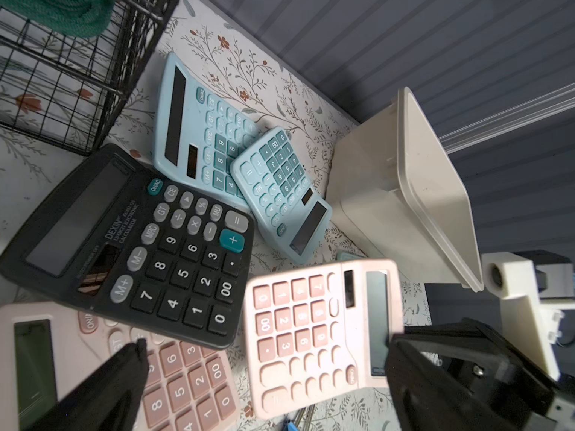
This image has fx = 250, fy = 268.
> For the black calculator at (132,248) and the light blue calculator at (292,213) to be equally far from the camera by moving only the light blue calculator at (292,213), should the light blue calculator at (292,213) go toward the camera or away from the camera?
toward the camera
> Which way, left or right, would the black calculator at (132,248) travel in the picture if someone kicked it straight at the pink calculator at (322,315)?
right
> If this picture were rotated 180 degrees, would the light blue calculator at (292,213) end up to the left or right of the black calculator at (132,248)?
left
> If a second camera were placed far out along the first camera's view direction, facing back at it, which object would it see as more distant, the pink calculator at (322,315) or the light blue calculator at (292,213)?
the pink calculator
